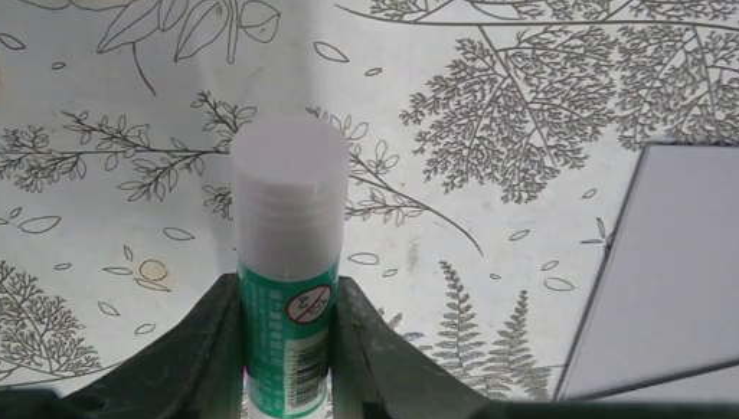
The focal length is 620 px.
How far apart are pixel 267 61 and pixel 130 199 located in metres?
0.051

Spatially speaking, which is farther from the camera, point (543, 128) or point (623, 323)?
point (623, 323)

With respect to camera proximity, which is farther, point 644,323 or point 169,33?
point 644,323

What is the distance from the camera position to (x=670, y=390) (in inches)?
8.61

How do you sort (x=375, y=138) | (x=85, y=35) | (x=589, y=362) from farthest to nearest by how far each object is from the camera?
(x=589, y=362) > (x=375, y=138) > (x=85, y=35)

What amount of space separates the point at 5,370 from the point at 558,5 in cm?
18.3

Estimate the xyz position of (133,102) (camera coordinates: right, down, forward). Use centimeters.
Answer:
(-5.6, -2.5, 14.2)

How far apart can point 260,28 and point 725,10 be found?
109 millimetres

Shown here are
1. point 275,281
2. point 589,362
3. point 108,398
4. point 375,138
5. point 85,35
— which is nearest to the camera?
point 108,398

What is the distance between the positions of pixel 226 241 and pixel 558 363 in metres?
0.115

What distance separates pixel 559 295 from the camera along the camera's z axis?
19.2 cm

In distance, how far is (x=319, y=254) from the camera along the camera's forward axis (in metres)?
0.108

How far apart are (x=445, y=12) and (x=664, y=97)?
0.204ft

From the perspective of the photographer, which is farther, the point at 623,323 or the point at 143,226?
the point at 623,323

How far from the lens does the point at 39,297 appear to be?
0.165 metres

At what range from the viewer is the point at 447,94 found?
154 millimetres

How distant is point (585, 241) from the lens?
18.3cm

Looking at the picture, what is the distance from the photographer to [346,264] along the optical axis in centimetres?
17.4

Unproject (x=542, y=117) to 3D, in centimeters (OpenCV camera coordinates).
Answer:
(4.3, -2.3, 16.1)

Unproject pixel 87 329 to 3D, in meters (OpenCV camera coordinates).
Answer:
(-0.083, 0.035, 0.173)

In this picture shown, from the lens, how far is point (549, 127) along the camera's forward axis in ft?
0.535

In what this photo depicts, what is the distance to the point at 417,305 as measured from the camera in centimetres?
18.6

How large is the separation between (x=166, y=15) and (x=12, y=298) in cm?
9.3
